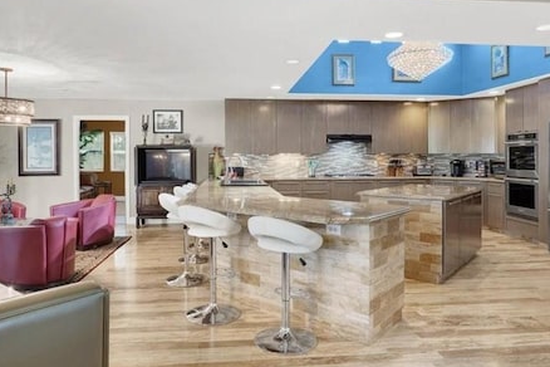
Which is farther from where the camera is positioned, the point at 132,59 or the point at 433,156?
the point at 433,156

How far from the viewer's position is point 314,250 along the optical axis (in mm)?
2814

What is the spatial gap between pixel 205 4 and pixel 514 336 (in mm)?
3252

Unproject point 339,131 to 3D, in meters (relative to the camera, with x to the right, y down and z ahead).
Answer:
(1.21, -1.00, 7.45)

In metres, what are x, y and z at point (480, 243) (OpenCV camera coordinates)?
(2.62, 0.75, 5.19)

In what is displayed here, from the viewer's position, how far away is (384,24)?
290 centimetres

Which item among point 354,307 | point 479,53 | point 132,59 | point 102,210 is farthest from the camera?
point 479,53

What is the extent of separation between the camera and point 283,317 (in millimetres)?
2856

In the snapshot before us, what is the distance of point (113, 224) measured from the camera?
229 inches

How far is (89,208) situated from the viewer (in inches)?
215

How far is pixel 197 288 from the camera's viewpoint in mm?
3958

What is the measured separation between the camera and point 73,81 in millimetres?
5489

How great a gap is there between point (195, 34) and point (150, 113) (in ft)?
15.4

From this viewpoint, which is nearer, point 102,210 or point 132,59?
point 132,59

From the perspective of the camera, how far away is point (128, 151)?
25.0 feet

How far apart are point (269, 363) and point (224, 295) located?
1243 mm

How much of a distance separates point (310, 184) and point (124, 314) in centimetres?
444

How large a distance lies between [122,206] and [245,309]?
25.2ft

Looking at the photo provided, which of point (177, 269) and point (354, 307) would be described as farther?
point (177, 269)

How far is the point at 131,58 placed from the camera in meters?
4.15

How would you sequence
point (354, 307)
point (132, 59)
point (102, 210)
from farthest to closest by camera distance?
point (102, 210), point (132, 59), point (354, 307)

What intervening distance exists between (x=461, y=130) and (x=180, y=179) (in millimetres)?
5279

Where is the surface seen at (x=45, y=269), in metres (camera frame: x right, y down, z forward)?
(-2.25, 0.84, 3.93)
